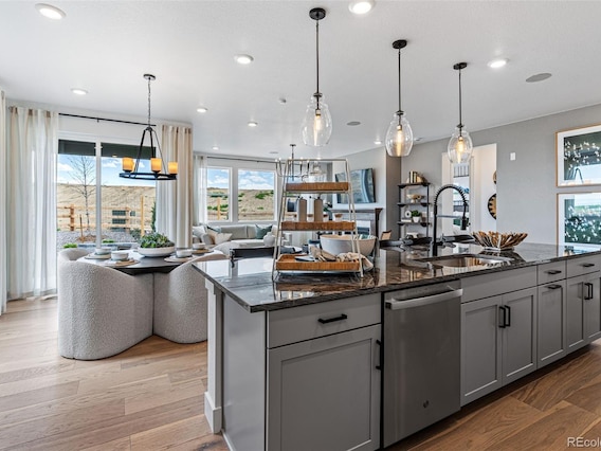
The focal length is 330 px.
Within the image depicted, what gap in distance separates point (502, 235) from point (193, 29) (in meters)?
3.04

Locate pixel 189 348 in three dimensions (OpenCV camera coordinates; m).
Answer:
(-0.98, 1.09, 2.88)

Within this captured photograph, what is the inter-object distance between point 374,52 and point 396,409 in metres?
2.85

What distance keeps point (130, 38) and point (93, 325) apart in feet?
7.87

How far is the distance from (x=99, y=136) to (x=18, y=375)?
3712mm

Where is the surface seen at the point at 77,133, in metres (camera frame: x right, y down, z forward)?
(-3.31, -1.36, 4.83)

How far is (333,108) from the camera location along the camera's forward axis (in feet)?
15.5

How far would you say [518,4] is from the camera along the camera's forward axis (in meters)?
2.33

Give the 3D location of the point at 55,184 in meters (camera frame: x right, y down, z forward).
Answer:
(-3.42, -0.57, 4.54)

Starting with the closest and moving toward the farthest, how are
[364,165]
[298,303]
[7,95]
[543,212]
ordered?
1. [298,303]
2. [7,95]
3. [543,212]
4. [364,165]

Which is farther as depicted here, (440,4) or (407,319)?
(440,4)

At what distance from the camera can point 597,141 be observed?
4.47 meters

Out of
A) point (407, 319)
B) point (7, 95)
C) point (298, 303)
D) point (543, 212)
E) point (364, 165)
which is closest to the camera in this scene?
point (298, 303)

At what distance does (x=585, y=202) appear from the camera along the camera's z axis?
4.58 m

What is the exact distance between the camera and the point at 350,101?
4394 millimetres

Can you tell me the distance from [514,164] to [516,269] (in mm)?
4179

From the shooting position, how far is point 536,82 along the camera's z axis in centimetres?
374

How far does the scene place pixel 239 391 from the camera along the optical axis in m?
1.50

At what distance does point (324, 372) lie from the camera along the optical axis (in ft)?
4.41

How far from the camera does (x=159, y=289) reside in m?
3.08

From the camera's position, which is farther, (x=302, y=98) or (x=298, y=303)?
(x=302, y=98)

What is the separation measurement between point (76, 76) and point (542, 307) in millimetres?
4862

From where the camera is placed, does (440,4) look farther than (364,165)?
No
